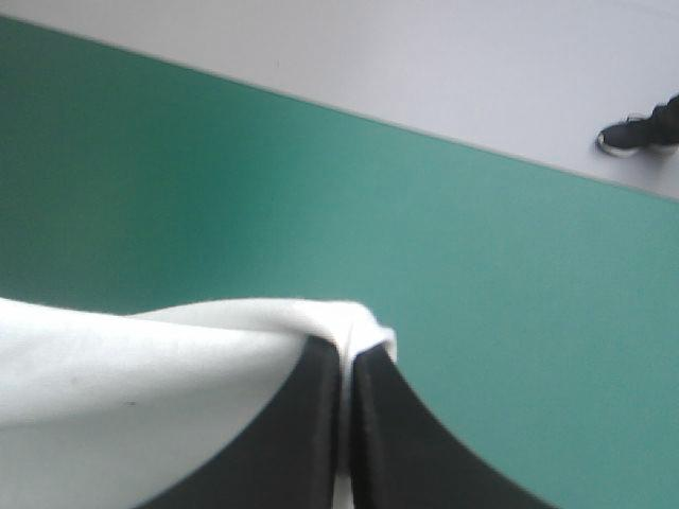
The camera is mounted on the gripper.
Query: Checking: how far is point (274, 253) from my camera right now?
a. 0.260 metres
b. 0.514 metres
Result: b
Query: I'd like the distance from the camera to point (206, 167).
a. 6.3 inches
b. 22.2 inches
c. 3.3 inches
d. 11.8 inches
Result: b
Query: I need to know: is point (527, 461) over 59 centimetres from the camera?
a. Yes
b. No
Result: b
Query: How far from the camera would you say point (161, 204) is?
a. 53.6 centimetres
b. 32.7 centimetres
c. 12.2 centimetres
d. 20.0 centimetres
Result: a
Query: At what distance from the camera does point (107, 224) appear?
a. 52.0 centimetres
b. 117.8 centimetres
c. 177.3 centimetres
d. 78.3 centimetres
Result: a
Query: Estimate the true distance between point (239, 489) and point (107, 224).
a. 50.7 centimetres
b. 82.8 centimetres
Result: a
